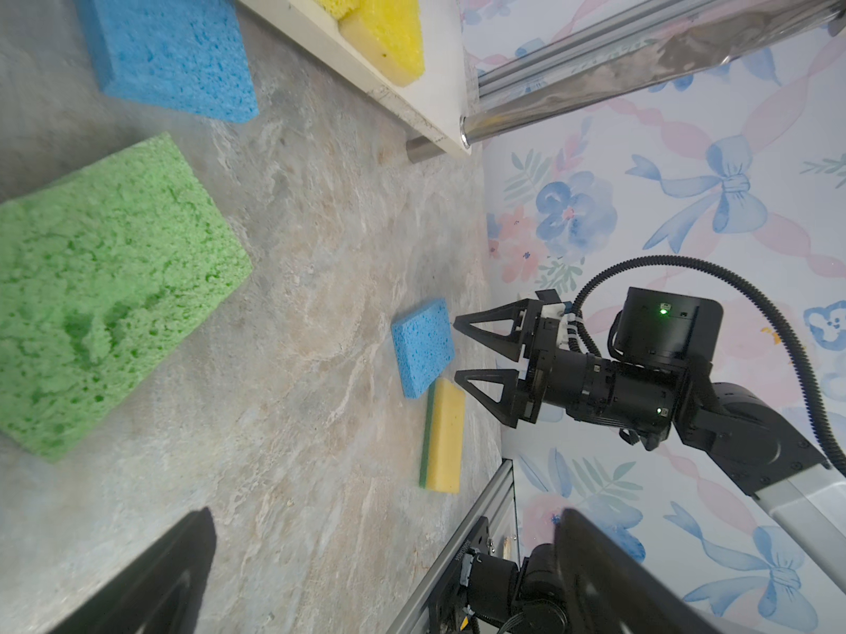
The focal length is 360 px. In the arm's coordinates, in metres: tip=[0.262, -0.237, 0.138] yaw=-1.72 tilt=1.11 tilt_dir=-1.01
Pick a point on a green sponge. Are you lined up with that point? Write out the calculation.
Green sponge: pixel (40, 305)
Spot straight below the gripper: (143, 472)
Error right in the image ≈ -0.047 m
Error up in the image ≈ 0.062 m
Image right, in the arm's axes = (cos(yaw), sin(yaw)) = (cos(-1.72), sin(-1.72)) = (-0.149, -0.989)
Image up, in the arm's axes = (-sin(yaw), cos(yaw)) = (0.989, -0.149)
Move = error right × image right + error up × image up = -0.047 × (-0.149, -0.989) + 0.062 × (0.989, -0.149) = (0.068, 0.037) m
Goal = tip + move = (0.262, -0.237) + (0.068, 0.037) = (0.330, -0.200) m
Distance to move = √(0.068² + 0.037²) = 0.077 m
Lined up (within 0.02 m)? 0.077 ≥ 0.02, so no
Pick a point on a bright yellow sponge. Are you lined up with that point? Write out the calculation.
Bright yellow sponge: pixel (379, 27)
Spot straight below the gripper: (143, 472)
Error right in the image ≈ 0.061 m
Error up in the image ≈ 0.225 m
Image right, in the arm's axes = (cos(yaw), sin(yaw)) = (cos(-1.72), sin(-1.72)) = (-0.149, -0.989)
Image up, in the arm's axes = (-sin(yaw), cos(yaw)) = (0.989, -0.149)
Move = error right × image right + error up × image up = 0.061 × (-0.149, -0.989) + 0.225 × (0.989, -0.149) = (0.213, -0.094) m
Goal = tip + move = (0.262, -0.237) + (0.213, -0.094) = (0.475, -0.331) m
Distance to move = √(0.213² + (-0.094)²) = 0.233 m
Lined up (within 0.02 m)? 0.233 ≥ 0.02, so no
